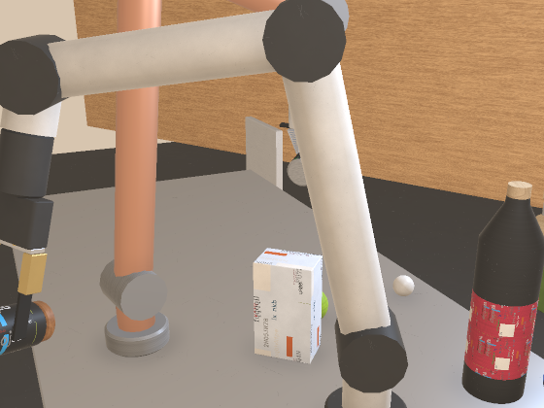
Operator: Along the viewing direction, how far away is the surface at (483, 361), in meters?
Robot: 0.873 meters
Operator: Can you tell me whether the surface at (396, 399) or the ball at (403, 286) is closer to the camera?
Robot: The surface at (396, 399)
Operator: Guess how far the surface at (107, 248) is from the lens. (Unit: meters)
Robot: 1.428 meters
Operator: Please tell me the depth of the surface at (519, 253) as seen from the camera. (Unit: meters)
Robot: 0.806 meters
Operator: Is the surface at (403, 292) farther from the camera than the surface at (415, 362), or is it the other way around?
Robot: The surface at (403, 292)
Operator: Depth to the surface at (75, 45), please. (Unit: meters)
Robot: 0.724 meters
